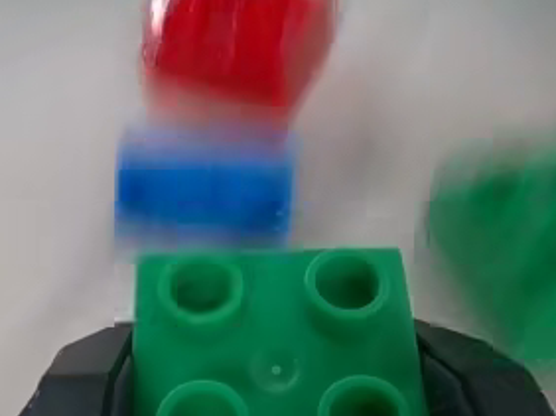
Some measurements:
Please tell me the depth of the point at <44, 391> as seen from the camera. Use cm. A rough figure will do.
7 cm
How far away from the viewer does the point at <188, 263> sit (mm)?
89 mm
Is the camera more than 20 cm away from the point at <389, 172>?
No
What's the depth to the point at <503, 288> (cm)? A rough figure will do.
13 cm
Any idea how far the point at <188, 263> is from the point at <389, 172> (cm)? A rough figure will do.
8 cm
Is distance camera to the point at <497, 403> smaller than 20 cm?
Yes
